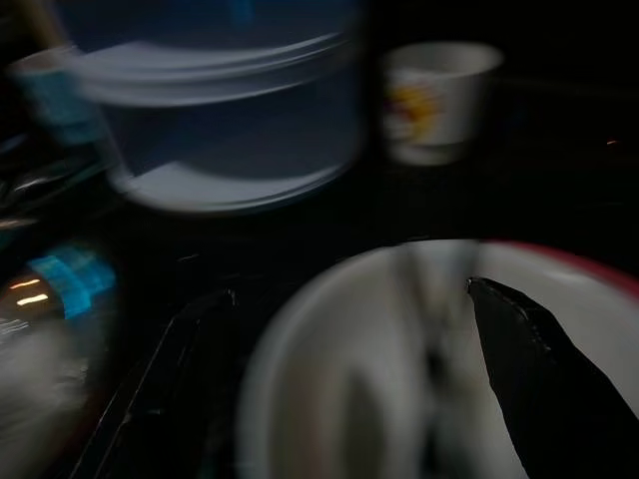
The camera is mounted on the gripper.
Between point (401, 137) and the white dish @ (380, 370), which is further from where the shot was taken? Tell me briefly.
Answer: point (401, 137)
How far is point (196, 80) from where the picture was taken? Answer in a sentence.
Answer: Its depth is about 264 mm.
Looking at this photo, would you say point (405, 97) is nearer to the camera than point (38, 115)? (yes/no)
Answer: Yes
